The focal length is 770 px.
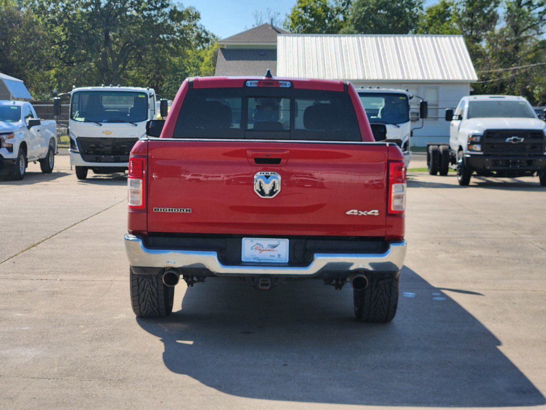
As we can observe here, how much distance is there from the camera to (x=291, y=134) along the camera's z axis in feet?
21.6

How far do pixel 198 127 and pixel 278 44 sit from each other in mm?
35775

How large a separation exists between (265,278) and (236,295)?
187cm

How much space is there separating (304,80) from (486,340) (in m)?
2.66

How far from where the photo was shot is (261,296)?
736 centimetres

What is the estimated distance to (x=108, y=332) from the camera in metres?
5.91

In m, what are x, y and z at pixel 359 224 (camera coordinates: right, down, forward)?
(0.61, 0.14, 5.48)

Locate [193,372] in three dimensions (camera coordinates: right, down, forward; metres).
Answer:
(-0.52, 1.09, 4.98)

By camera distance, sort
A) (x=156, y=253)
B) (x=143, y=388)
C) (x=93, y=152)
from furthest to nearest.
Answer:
1. (x=93, y=152)
2. (x=156, y=253)
3. (x=143, y=388)

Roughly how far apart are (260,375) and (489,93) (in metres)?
51.1

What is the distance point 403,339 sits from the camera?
19.2 feet

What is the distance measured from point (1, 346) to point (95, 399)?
1377mm

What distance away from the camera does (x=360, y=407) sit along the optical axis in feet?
14.4

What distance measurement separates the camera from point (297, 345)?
566 cm

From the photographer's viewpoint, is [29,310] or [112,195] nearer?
[29,310]

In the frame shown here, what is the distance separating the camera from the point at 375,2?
61.5 m

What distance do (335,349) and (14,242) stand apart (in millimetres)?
5796

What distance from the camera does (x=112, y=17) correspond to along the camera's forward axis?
57938 mm

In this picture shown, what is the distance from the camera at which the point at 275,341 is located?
18.9 ft

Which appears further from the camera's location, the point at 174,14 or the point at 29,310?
the point at 174,14

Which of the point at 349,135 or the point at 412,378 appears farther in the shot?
the point at 349,135

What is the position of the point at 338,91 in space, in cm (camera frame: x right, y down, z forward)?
(57, -99, 666)

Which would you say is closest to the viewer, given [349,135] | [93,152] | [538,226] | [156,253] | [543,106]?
[156,253]
